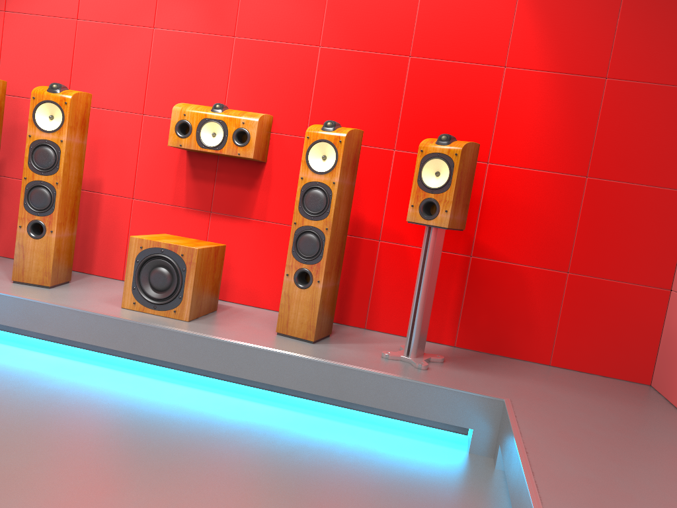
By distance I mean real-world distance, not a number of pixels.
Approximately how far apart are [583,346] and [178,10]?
9.53ft

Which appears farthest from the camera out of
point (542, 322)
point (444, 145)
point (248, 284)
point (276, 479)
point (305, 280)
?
point (248, 284)

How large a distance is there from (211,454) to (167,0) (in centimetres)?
259

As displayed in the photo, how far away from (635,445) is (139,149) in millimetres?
2938

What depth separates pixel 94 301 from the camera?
2.94 metres

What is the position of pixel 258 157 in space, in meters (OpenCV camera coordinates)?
(-0.43, -0.52, 3.17)

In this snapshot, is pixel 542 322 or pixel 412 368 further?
pixel 542 322

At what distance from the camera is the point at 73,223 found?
125 inches

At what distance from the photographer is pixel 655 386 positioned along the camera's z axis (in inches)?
116

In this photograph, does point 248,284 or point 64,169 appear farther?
point 248,284

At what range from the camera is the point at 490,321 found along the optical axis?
10.3 ft

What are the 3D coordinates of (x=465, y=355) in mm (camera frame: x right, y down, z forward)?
(654, 524, 3029)

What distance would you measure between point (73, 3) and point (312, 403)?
8.97ft

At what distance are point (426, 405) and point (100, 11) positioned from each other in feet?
9.52

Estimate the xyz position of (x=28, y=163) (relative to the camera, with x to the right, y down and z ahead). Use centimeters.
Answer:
(-158, -46, 298)

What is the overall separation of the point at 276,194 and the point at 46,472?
1.92m

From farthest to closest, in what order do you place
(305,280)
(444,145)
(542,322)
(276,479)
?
1. (542,322)
2. (305,280)
3. (444,145)
4. (276,479)

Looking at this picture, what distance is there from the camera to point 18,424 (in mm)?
2044

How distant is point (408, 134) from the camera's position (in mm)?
3159

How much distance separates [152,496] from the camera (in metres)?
1.73

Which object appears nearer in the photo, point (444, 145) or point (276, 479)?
point (276, 479)

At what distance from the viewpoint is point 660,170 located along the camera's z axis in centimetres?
293

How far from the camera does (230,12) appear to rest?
3.31 metres
